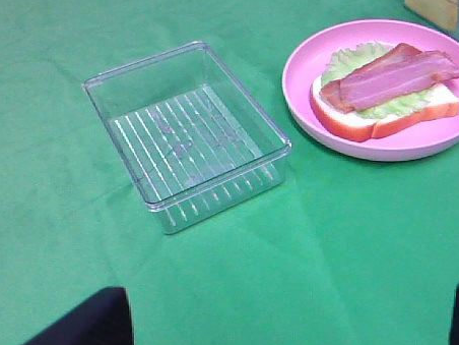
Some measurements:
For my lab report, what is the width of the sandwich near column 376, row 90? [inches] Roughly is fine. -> 6
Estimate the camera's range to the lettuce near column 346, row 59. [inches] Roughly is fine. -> 21
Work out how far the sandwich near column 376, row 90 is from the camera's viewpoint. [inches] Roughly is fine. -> 20
